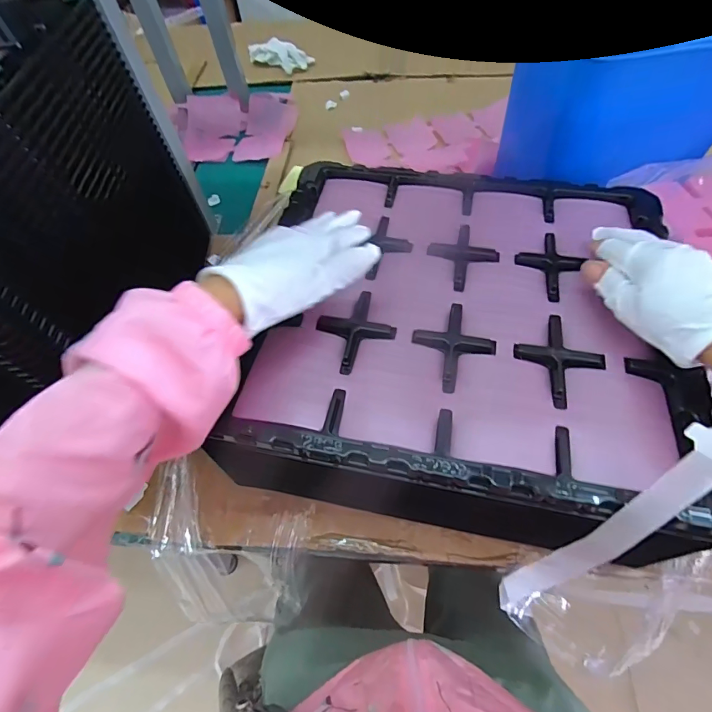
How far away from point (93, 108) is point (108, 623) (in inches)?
15.61

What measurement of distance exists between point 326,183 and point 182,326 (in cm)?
28.8

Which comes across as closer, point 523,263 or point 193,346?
point 193,346

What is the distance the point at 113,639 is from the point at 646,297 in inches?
49.95

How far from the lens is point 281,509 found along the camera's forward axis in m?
0.390

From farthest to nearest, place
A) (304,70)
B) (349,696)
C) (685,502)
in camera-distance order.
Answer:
(304,70) → (349,696) → (685,502)

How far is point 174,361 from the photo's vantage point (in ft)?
0.809

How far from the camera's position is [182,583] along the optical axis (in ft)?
1.288

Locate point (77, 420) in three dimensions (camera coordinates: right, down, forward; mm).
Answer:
(-152, 35, 229)

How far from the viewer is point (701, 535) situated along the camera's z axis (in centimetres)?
25.7

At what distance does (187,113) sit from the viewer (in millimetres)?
735

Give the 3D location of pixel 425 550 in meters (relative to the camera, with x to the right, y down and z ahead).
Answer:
(0.061, 0.171, 0.370)

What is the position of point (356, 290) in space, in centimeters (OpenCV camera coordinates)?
(0.0, -5.9, 37.9)

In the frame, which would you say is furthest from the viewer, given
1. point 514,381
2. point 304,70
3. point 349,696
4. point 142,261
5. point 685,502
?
point 304,70

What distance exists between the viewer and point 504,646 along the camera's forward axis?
0.525 meters

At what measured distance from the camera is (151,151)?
450mm

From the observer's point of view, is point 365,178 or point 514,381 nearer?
point 514,381

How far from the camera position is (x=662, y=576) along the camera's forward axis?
1.153 feet

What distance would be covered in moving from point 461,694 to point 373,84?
0.962 meters

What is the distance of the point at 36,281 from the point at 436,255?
0.328m

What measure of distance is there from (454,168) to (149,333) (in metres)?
0.579

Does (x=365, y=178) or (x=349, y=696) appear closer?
(x=349, y=696)

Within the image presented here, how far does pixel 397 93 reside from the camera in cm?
80.7
